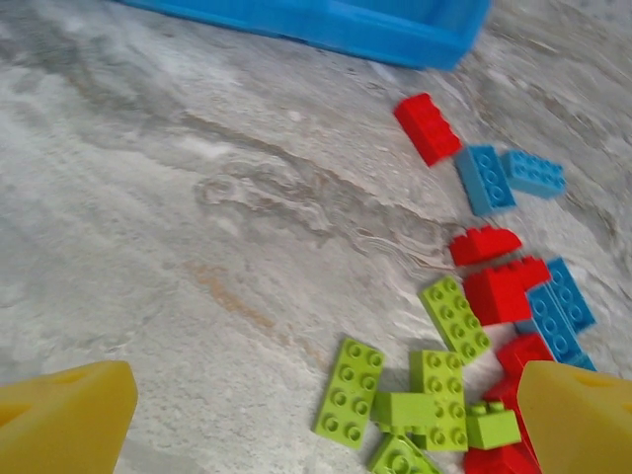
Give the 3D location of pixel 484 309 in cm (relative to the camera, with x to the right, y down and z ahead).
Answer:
(12.7, 5.6, 29.9)

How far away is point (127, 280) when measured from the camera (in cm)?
24.2

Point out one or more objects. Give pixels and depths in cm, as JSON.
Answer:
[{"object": "lime bricks", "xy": [425, 399], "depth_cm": 24.6}]

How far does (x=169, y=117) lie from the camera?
11.36 inches

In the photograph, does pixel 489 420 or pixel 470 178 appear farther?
pixel 470 178

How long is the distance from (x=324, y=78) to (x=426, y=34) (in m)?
0.095

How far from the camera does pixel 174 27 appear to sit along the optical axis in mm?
317

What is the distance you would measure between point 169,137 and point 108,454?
0.793 feet

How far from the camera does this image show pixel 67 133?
0.853 ft

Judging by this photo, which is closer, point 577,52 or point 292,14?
point 292,14

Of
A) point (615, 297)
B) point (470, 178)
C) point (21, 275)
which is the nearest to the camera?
point (21, 275)

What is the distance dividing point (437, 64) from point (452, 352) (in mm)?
260

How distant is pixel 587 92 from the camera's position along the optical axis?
48.4 centimetres

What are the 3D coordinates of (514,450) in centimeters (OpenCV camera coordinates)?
(12.9, 14.2, 25.5)

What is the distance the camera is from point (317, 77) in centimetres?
34.8

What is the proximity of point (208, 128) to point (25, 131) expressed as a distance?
0.118m

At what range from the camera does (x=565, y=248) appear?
378 millimetres

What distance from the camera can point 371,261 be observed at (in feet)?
0.993
